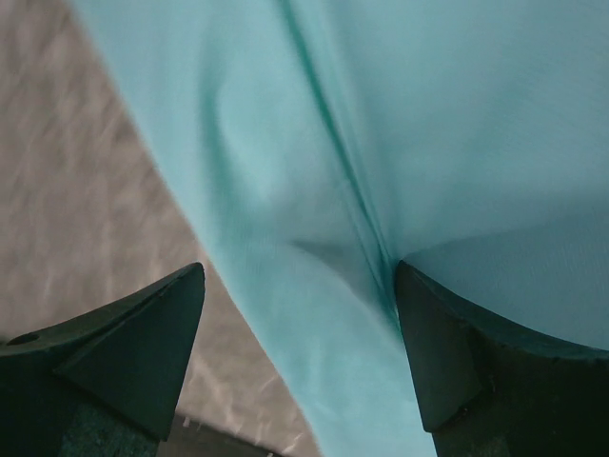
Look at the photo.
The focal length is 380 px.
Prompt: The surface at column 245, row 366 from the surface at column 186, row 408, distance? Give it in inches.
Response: About 4.0 inches.

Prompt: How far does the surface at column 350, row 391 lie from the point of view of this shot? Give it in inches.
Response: About 7.6 inches.

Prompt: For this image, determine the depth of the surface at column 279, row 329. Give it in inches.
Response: About 7.9 inches.

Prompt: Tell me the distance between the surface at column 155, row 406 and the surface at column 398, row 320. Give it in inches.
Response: About 3.9 inches.

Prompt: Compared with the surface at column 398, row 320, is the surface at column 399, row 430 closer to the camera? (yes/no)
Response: No.

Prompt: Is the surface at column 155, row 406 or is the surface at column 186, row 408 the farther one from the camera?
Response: The surface at column 186, row 408.

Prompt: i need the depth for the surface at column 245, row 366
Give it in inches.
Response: About 9.0 inches.

